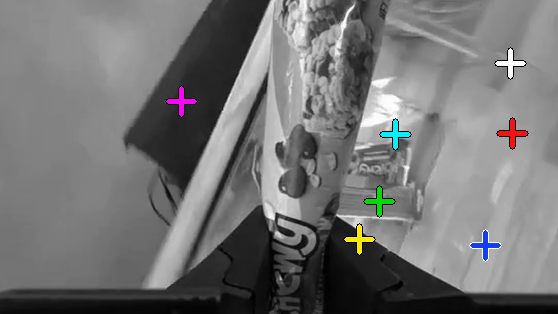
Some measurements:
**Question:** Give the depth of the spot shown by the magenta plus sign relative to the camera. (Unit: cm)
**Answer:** 38.0 cm

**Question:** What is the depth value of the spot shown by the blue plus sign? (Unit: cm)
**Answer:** 29.9 cm

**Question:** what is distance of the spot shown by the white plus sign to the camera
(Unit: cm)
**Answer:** 30.9 cm

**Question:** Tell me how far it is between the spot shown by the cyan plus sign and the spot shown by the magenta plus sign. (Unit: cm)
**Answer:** 23.3 cm

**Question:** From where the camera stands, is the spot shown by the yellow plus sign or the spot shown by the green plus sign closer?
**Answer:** The spot shown by the yellow plus sign

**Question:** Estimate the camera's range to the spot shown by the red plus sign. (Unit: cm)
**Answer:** 30.5 cm

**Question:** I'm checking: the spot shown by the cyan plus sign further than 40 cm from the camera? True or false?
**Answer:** False

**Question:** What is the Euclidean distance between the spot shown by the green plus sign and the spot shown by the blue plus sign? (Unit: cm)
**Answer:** 11.4 cm

